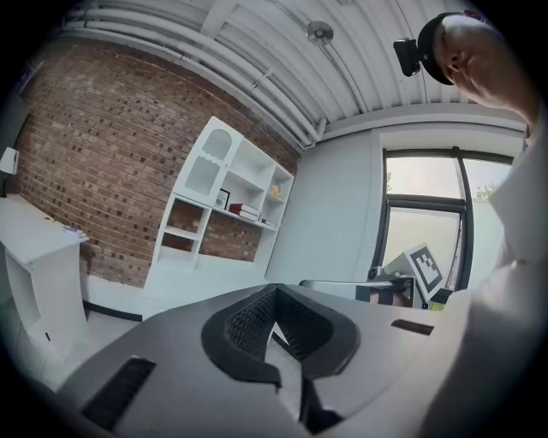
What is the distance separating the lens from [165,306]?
0.446 metres

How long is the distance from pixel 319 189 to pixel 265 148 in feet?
2.764

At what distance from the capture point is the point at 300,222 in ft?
5.003

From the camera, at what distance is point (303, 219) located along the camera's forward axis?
1515 millimetres

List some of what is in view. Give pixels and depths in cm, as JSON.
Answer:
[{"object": "hutch", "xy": [228, 192], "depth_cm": 119.4}]

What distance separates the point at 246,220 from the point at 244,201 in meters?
0.276

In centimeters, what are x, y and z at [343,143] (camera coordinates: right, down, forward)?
(92.2, -100.0, 144.0)

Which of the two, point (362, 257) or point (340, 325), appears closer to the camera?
point (340, 325)

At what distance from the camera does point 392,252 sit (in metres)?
1.023

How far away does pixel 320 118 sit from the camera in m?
1.530

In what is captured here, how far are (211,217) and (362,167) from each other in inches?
65.17

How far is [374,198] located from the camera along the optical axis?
3.353 ft

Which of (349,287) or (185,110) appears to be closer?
(349,287)

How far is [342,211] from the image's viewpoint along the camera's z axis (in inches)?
48.22

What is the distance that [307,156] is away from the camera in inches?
71.27

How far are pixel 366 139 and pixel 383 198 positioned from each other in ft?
2.482

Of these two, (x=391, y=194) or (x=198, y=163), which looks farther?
(x=391, y=194)

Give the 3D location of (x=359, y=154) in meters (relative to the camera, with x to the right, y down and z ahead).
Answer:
(0.991, -0.753, 1.252)
